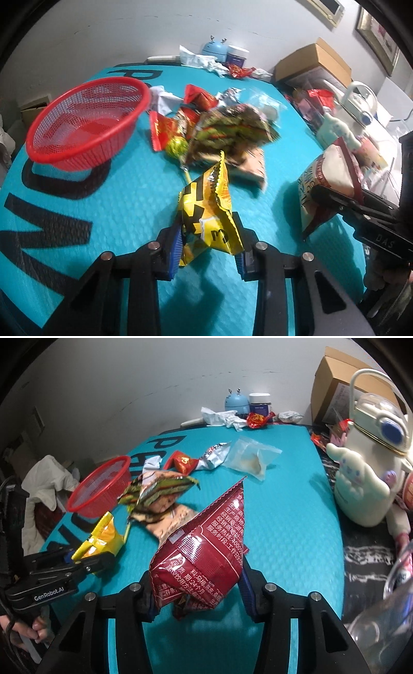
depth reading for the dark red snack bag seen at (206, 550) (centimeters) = 8
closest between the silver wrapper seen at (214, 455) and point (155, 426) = silver wrapper seen at (214, 455)
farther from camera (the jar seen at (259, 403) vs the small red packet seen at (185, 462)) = jar
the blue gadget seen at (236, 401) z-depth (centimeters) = 39
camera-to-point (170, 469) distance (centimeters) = 31
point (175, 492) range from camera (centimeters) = 18
